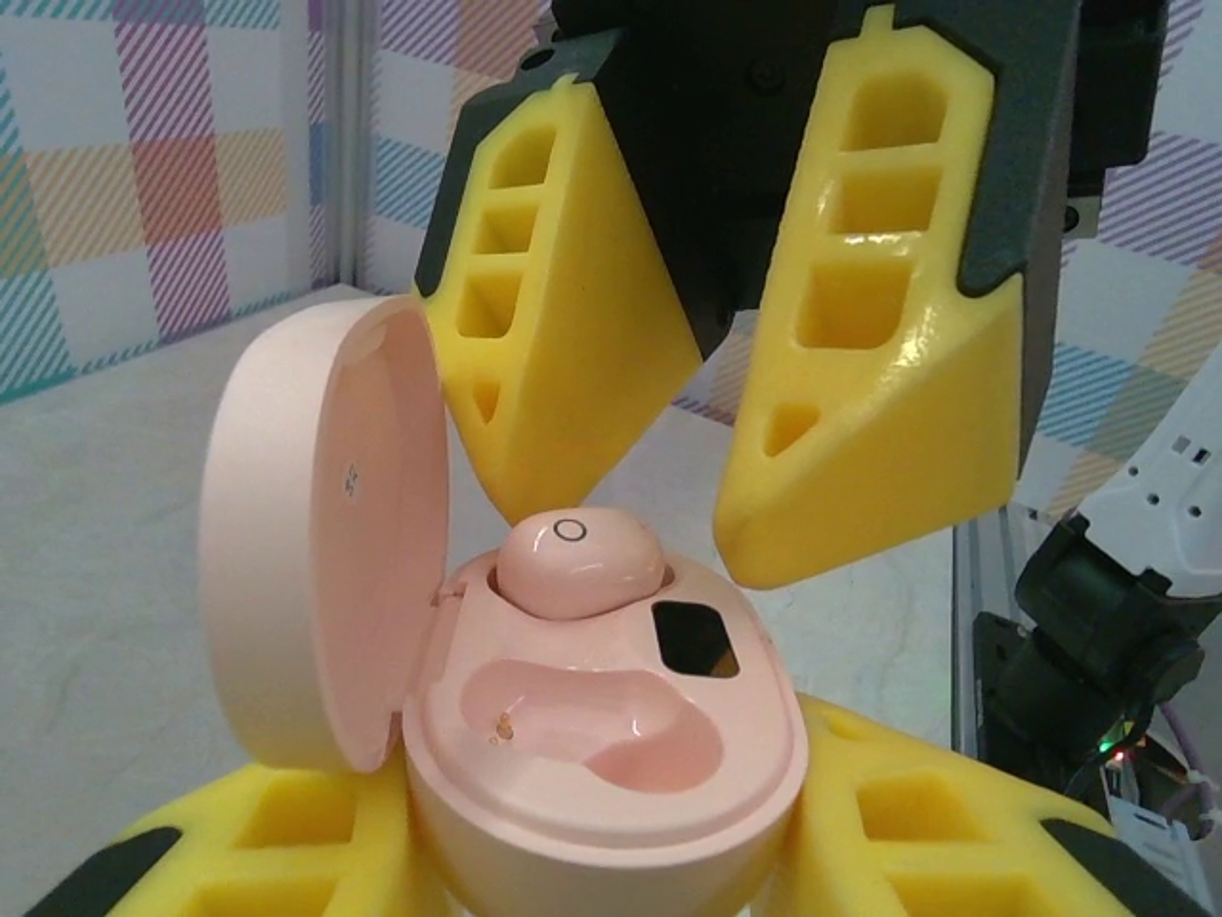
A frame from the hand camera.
Given the seated pink earbud and the lid, return the one closer to the camera.
The lid
Let me know the depth of the pink charging case. Give it in centimeters.
7.2 cm
How long is the seated pink earbud from one end to the other in centimeters?
2.0 cm
